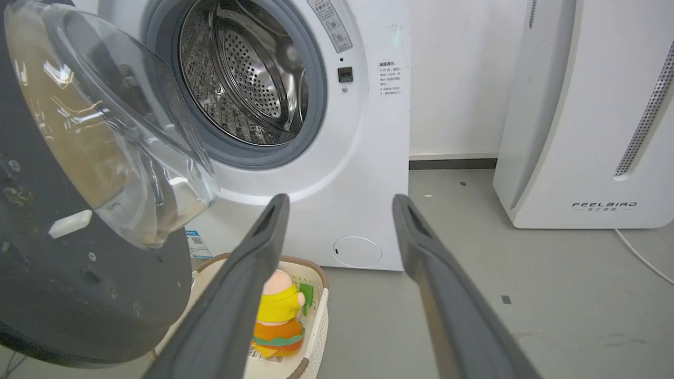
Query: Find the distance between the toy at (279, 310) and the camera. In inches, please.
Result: 19.5
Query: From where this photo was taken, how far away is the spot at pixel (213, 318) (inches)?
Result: 2.4
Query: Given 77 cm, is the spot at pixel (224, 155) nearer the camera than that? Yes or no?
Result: yes
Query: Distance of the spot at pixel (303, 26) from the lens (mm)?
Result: 374
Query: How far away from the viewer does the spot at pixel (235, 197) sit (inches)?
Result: 22.9
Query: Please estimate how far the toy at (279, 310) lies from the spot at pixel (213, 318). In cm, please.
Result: 48.7
